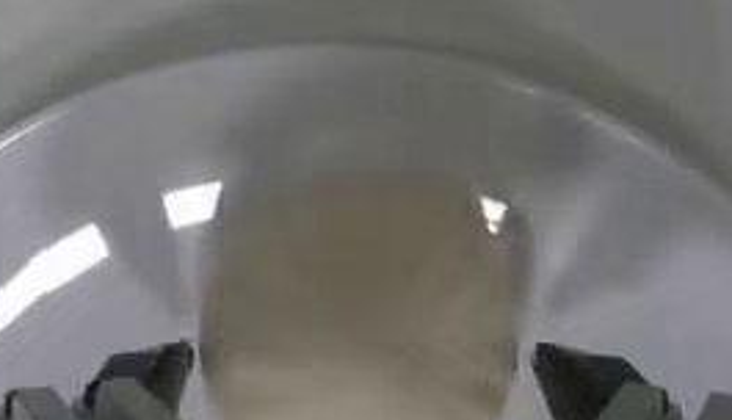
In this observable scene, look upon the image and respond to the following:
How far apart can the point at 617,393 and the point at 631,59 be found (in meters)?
0.108

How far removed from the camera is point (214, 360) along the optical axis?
242 millimetres

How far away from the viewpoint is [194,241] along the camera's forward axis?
0.787 feet

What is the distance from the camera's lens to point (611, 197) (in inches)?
9.39

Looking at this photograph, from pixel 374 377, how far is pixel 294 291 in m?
0.032

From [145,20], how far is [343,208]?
0.076 metres

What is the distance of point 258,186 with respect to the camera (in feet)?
0.779

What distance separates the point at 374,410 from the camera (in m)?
0.249

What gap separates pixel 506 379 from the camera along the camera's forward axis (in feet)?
0.813

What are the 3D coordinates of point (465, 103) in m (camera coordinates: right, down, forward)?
(0.025, -0.027, 0.231)

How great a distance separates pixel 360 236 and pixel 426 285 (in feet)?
0.070

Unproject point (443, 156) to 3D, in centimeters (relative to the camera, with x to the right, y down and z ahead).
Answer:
(2.0, -1.4, 23.7)

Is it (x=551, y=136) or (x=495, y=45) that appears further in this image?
(x=495, y=45)

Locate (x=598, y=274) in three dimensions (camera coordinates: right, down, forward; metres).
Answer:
(0.061, 0.017, 0.246)

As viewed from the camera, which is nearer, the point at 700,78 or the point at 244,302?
the point at 244,302

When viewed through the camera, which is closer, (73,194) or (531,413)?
(73,194)

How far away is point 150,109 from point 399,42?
2.87 inches

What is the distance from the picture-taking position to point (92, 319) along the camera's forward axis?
0.788ft

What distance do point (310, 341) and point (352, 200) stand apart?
3.8 cm

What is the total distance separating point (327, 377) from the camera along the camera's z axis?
9.65 inches

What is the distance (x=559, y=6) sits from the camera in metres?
0.258
